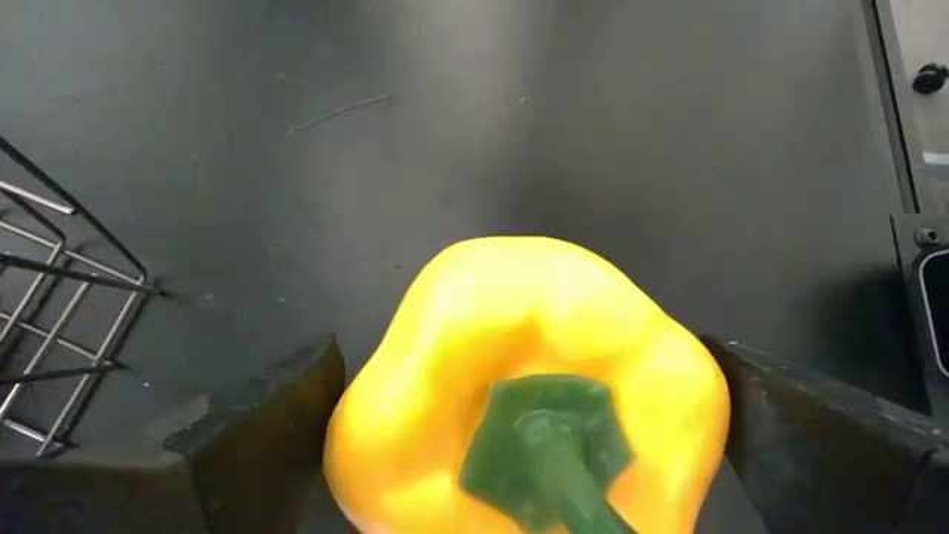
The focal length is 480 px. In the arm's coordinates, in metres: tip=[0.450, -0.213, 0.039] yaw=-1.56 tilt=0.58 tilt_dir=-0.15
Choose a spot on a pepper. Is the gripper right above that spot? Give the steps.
Pepper: at (501, 454)
Going straight down, the gripper lands at: (523, 355)
Offset right in the picture: about -0.008 m
Offset up in the picture: about -0.018 m
Picture right, in the arm's axes = (cos(yaw), sin(yaw)) = (cos(-1.56), sin(-1.56)) = (0.011, -1.000)
Picture up, in the arm's axes = (-sin(yaw), cos(yaw)) = (1.000, 0.011)
Move = offset right * picture right + offset up * picture up = -0.008 * (0.011, -1.000) + (-0.018) * (1.000, 0.011) = (-0.018, 0.008) m
New position = tip + move = (0.450, -0.213) + (-0.018, 0.008) = (0.432, -0.205) m
Distance to move = sqrt((-0.018)^2 + 0.008^2) = 0.01970 m
Lined up (within 0.02 m)? 0.01970 < 0.02, so yes
